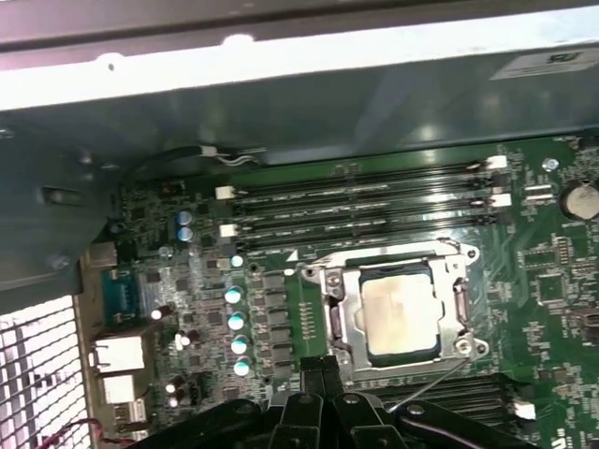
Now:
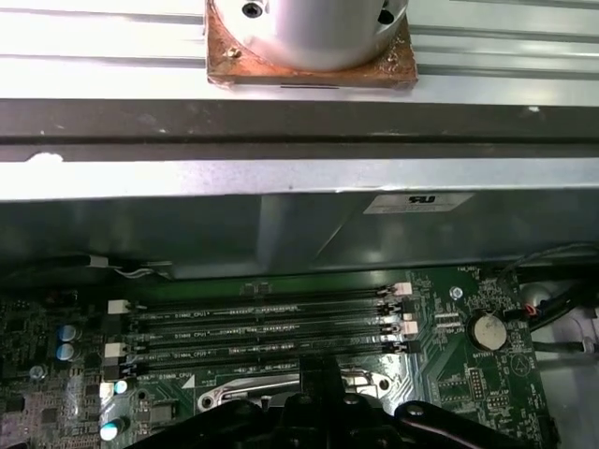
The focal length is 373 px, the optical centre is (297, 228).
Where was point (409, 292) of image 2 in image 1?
[502, 165]
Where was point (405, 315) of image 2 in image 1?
[495, 189]
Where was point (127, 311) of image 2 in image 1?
[233, 197]
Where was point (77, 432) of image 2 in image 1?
[206, 297]
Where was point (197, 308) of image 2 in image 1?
[294, 190]
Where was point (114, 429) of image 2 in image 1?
[237, 294]
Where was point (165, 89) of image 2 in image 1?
out of view
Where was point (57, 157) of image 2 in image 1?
[247, 36]
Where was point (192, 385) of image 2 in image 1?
[295, 258]
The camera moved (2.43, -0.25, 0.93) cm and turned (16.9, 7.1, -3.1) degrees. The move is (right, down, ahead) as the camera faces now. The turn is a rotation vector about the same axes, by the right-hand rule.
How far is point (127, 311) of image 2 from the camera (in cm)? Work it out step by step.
In image 1: (233, 197)
Lens distortion: small
Without the rotation = (233, 197) rotated by (-16.9, -7.1, 3.1) degrees = (181, 304)
Shift in x = 181 - 127 = 54 px
Pixels from centre = 181 - 297 = -116 px
Depth = (focal length × move right - pixels from centre × move ahead) / shift = (373 × 2.43 - (-116) × 0.93) / 54 = (906.39 - (-107.88)) / 54 = 1014.27 / 54 = 18.8 cm
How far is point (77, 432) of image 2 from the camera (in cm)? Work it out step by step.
In image 1: (206, 297)
Lens distortion: small
Without the rotation = (206, 297) rotated by (-16.9, -7.1, 3.1) degrees = (134, 420)
Shift in x = 134 - 77 = 57 px
Pixels from centre = 134 - 297 = -163 px
Depth = (focal length × move right - pixels from centre × move ahead) / shift = (373 × 2.43 - (-163) × 0.93) / 57 = (906.39 - (-151.59)) / 57 = 1057.98 / 57 = 18.6 cm
